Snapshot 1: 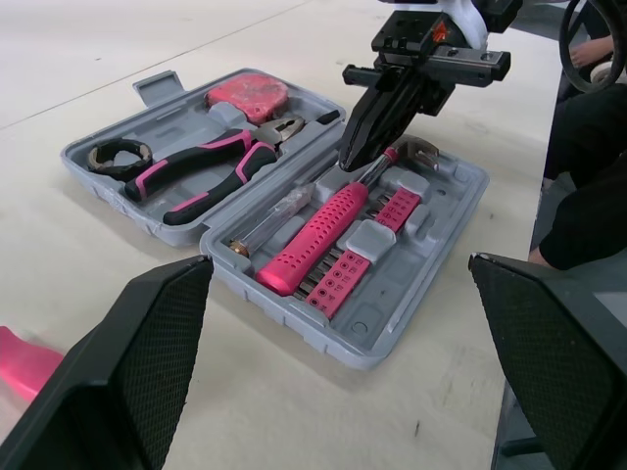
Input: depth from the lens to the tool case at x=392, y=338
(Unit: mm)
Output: 185 millimetres
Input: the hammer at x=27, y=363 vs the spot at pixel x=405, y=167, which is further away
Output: the spot at pixel x=405, y=167
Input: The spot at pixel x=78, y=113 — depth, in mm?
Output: 329 millimetres
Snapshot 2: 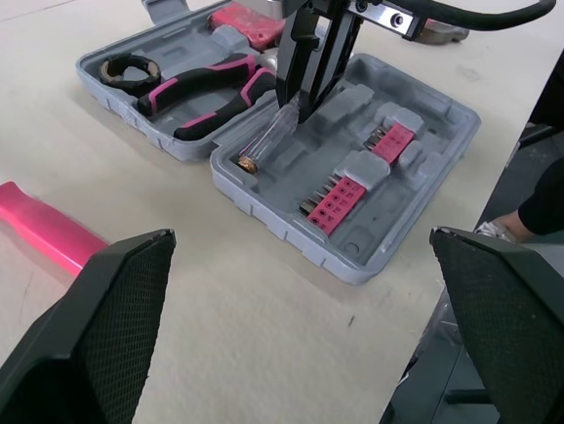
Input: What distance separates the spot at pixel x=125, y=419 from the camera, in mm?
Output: 71 millimetres
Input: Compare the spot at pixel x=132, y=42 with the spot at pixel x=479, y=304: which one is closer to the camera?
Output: the spot at pixel x=479, y=304
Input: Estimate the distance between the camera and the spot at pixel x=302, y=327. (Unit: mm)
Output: 197 millimetres
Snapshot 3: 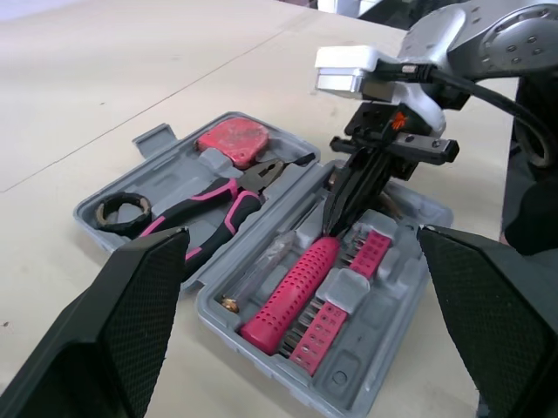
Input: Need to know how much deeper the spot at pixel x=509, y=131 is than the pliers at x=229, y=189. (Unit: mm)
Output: 140 millimetres
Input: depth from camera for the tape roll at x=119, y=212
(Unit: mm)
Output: 273 millimetres
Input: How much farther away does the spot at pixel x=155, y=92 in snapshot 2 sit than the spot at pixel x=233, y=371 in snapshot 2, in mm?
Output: 71 millimetres
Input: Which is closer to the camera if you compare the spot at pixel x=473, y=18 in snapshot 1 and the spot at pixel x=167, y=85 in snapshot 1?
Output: the spot at pixel x=473, y=18 in snapshot 1
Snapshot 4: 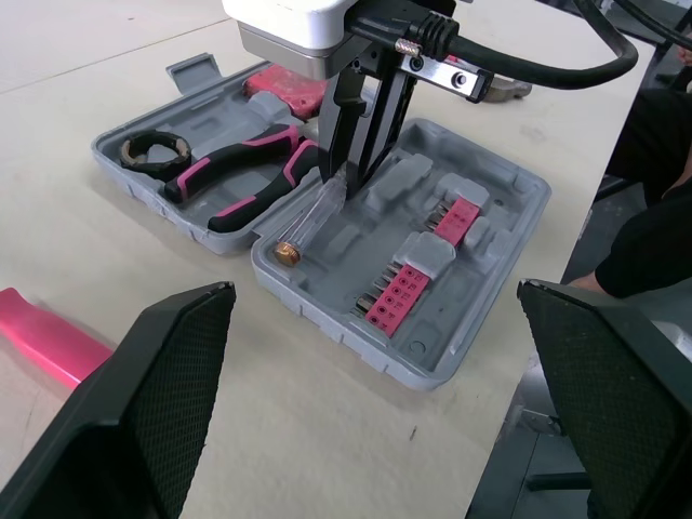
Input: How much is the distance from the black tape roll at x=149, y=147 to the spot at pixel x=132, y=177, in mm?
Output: 39 millimetres
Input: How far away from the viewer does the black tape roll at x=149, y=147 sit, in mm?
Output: 272 millimetres
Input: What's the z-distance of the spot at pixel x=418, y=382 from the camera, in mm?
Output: 192 millimetres
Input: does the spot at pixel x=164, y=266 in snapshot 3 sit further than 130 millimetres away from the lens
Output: no
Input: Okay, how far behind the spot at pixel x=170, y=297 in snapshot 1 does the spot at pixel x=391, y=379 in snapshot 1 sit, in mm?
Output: 120 millimetres
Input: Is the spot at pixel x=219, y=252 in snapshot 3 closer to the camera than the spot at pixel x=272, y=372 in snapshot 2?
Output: no
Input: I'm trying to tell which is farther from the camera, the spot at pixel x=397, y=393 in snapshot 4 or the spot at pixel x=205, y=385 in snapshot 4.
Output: the spot at pixel x=397, y=393 in snapshot 4
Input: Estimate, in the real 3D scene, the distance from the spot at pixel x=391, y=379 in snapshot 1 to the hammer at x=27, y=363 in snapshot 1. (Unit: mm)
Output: 165 millimetres
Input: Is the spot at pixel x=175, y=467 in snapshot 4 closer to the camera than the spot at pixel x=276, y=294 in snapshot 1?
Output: yes
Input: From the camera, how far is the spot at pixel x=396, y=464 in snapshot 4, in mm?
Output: 186 millimetres
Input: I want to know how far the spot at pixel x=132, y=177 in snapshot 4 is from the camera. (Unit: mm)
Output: 242 millimetres
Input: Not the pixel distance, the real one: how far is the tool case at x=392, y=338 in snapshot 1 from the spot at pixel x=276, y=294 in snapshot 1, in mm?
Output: 63 millimetres
